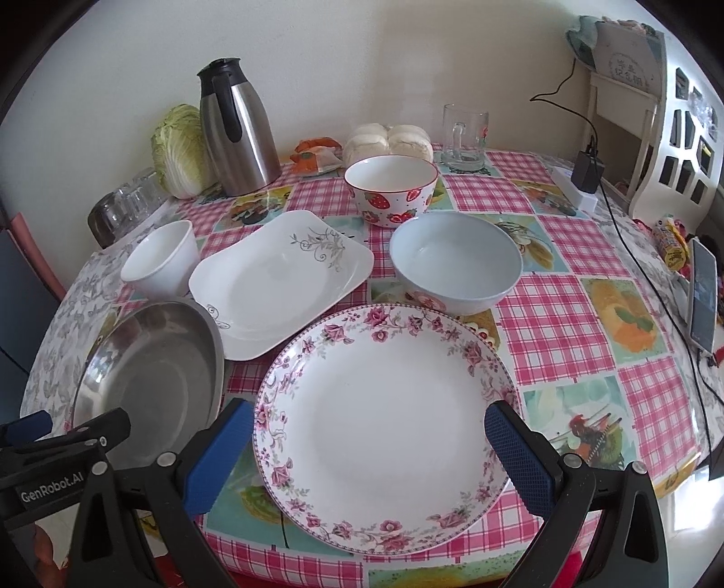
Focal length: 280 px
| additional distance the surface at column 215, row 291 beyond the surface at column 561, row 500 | 220 mm. |
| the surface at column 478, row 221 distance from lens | 239 mm. |
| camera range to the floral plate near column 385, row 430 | 181 mm. |
